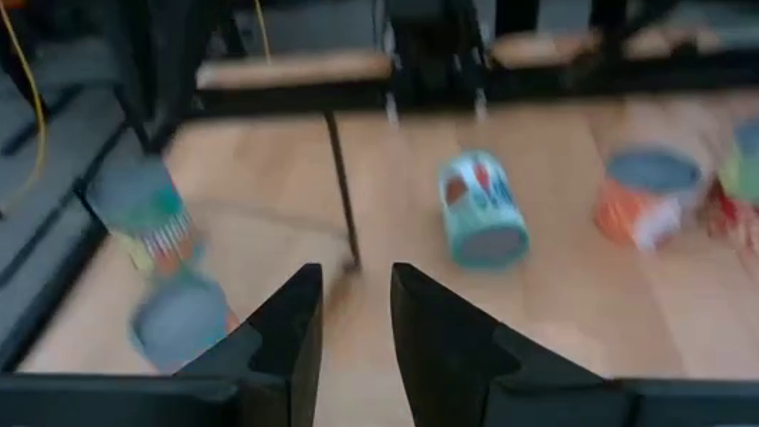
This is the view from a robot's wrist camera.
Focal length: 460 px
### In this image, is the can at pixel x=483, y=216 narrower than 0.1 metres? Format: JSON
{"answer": true}

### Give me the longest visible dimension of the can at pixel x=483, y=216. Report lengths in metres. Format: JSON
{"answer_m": 0.105}

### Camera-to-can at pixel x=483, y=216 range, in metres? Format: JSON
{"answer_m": 0.357}

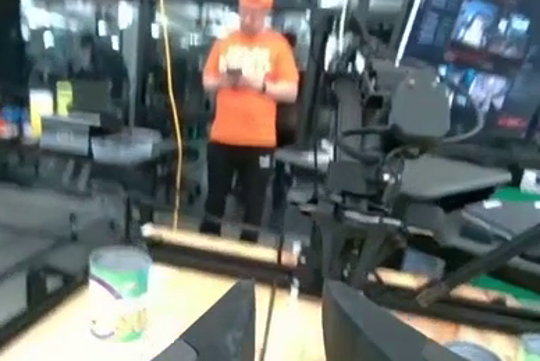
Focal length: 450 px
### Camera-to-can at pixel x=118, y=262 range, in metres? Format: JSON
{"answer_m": 0.476}

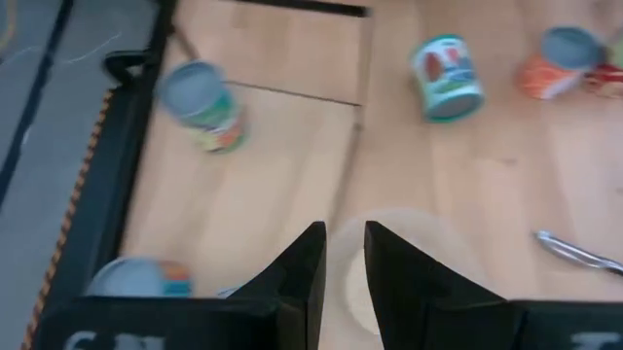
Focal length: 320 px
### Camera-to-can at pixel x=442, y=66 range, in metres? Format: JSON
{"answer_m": 0.359}

